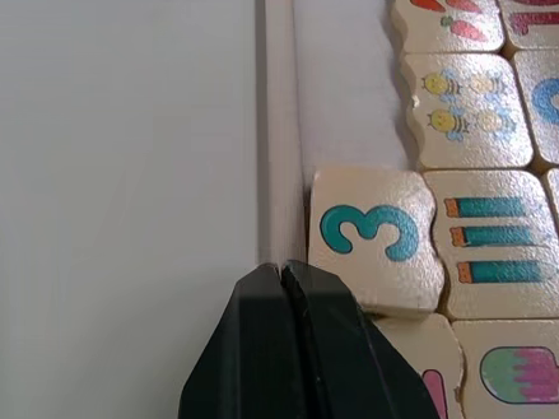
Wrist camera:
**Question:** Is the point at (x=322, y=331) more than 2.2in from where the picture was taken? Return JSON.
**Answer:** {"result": true}

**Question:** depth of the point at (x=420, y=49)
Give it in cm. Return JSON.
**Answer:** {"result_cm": 14.1}

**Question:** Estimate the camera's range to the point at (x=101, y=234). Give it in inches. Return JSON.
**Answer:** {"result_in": 4.6}

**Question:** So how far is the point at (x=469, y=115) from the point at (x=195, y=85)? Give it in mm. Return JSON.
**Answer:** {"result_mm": 72}

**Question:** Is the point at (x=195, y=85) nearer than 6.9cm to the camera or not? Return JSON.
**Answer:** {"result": false}

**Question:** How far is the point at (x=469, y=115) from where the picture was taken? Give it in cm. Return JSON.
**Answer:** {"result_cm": 13.1}

